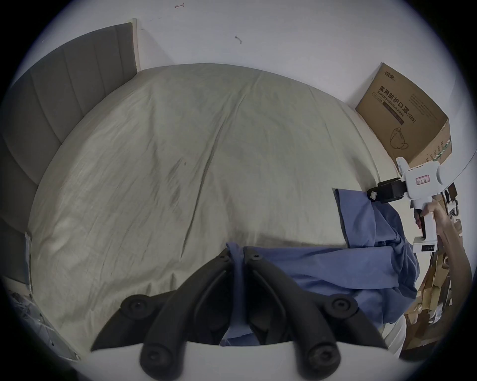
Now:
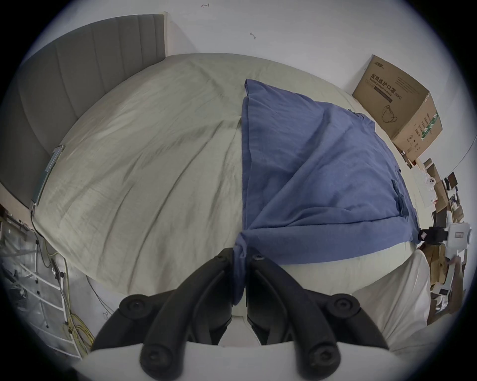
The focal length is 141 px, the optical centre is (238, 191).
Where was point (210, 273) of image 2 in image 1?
on the gripper
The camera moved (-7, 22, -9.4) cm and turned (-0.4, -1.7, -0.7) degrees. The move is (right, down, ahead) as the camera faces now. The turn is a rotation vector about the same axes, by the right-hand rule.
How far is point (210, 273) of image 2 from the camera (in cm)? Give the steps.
In image 1: it moves with the camera, so can't triangulate
Depth ≈ 7.3 cm
